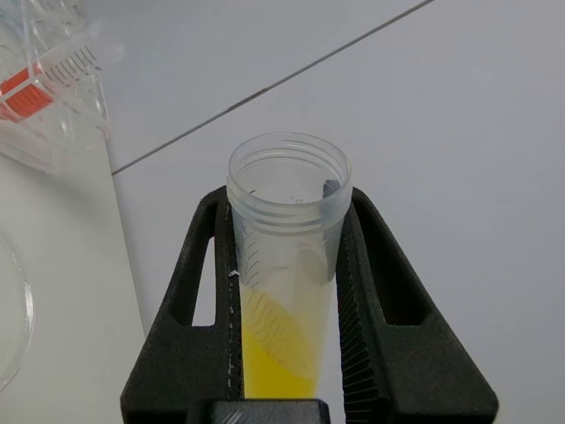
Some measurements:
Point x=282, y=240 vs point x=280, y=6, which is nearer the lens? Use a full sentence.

Of point x=282, y=240 and point x=280, y=6, nearest the camera position is point x=282, y=240.

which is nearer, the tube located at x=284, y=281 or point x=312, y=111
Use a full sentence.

Between point x=312, y=111 and the tube located at x=284, y=281, the nearer to the camera turns out to be the tube located at x=284, y=281.

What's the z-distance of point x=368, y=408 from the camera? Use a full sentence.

Measured from the camera, point x=368, y=408 is 2.5 inches away.

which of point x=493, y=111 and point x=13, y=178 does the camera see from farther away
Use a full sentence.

Checking point x=493, y=111 against point x=13, y=178, the farther from the camera turns out to be point x=493, y=111.

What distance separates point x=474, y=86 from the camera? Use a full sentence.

The range from the camera to point x=474, y=86 is 14.5 inches.

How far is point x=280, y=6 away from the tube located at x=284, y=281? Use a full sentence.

The tube located at x=284, y=281 lies at a distance from point x=280, y=6 of about 16.7 inches.

